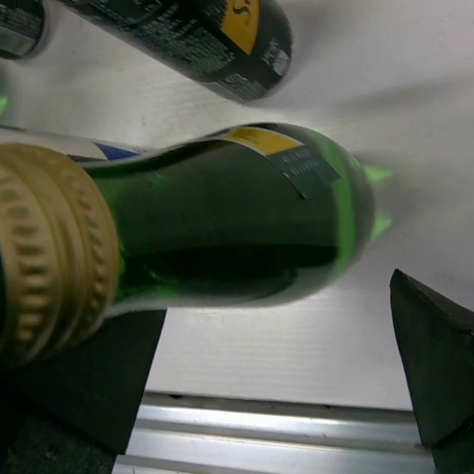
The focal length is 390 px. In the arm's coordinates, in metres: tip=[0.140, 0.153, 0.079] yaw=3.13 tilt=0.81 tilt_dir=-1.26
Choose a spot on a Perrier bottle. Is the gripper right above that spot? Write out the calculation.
Perrier bottle: at (251, 214)
Spot straight below the gripper: (325, 252)
Offset right in the picture ≈ 0.015 m, ignoring height (the point only appears left of the landing spot because of the viewpoint)
Offset up in the picture ≈ 0.030 m
Picture right, in the arm's axes = (cos(yaw), sin(yaw)) = (cos(3.13), sin(3.13)) = (-1.000, 0.012)
Picture up, in the arm's axes = (-sin(yaw), cos(yaw)) = (-0.012, -1.000)
Move = offset right × picture right + offset up × picture up = 0.015 × (-1.000, 0.012) + 0.030 × (-0.012, -1.000) = (-0.015, -0.030) m
Goal = tip + move = (0.140, 0.153) + (-0.015, -0.030) = (0.125, 0.123) m
Distance to move = √((-0.015)² + (-0.030)²) = 0.034 m
Lined up (within 0.02 m)? 0.034 ≥ 0.02, so no
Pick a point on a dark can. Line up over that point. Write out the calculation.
Dark can: at (229, 44)
Spot straight below the gripper: (325, 252)
Offset right in the picture ≈ -0.024 m
Offset up in the picture ≈ 0.094 m
Picture right, in the arm's axes = (cos(yaw), sin(yaw)) = (cos(3.13), sin(3.13)) = (-1.000, 0.012)
Picture up, in the arm's axes = (-sin(yaw), cos(yaw)) = (-0.012, -1.000)
Move = offset right × picture right + offset up × picture up = -0.024 × (-1.000, 0.012) + 0.094 × (-0.012, -1.000) = (0.023, -0.094) m
Goal = tip + move = (0.140, 0.153) + (0.023, -0.094) = (0.163, 0.059) m
Distance to move = √(0.023² + (-0.094)²) = 0.097 m
Lined up to begin with (within 0.02 m)? 0.097 ≥ 0.02, so no
